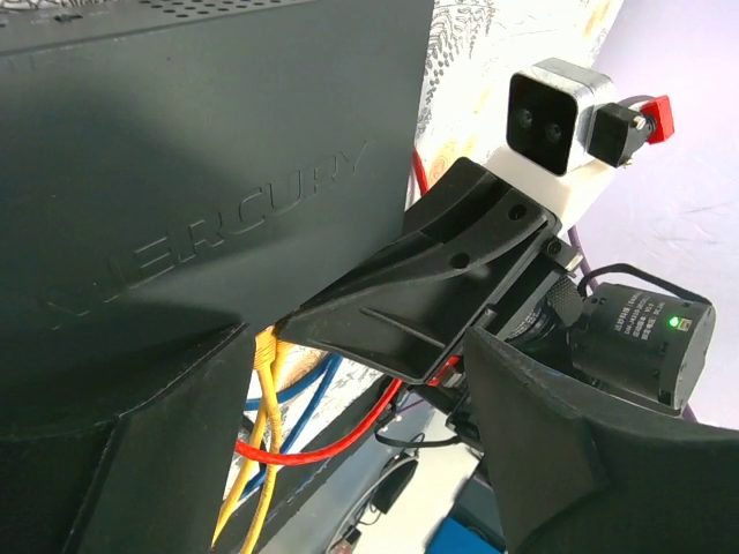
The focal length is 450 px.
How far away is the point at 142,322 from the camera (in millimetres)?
115

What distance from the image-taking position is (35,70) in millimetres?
71

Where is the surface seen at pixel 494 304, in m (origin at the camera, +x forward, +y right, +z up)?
(0.208, 0.062, -0.010)

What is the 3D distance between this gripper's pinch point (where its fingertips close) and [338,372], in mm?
217

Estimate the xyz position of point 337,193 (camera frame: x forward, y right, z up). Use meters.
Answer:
(0.156, -0.008, 0.030)

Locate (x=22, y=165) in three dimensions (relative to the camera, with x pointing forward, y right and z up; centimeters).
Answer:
(7.6, -5.7, 2.0)

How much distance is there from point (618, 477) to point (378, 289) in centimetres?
13.2

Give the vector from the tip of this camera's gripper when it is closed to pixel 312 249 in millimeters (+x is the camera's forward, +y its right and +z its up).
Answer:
(12, -16, 29)

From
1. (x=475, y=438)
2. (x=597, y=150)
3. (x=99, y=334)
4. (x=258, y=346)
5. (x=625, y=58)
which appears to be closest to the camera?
(x=99, y=334)

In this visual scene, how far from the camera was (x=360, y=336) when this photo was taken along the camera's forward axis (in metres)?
0.201

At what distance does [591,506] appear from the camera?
6.7cm

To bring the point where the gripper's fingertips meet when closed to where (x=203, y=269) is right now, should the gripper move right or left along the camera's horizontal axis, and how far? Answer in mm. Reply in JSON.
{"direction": "left", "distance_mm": 41}

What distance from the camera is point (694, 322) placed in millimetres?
217

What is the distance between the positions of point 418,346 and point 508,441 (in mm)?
113

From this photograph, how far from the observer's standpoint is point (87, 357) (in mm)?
107

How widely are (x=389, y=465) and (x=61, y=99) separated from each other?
820 millimetres

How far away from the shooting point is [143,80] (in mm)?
85

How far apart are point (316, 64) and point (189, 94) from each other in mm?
38

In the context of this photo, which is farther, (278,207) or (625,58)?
(625,58)

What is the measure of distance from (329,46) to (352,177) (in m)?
0.048

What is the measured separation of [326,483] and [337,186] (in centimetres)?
44.0

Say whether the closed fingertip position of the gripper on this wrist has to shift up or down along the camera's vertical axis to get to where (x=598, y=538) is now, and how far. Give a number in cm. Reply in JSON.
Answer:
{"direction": "down", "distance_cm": 2.2}

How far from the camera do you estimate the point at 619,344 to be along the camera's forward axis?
0.234 metres

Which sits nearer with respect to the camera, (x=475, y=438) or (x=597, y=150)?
(x=597, y=150)

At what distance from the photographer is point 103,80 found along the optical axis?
7.9 cm

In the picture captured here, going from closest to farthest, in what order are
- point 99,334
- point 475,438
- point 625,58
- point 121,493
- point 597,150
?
point 121,493 < point 99,334 < point 597,150 < point 475,438 < point 625,58

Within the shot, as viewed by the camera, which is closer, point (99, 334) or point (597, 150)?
point (99, 334)
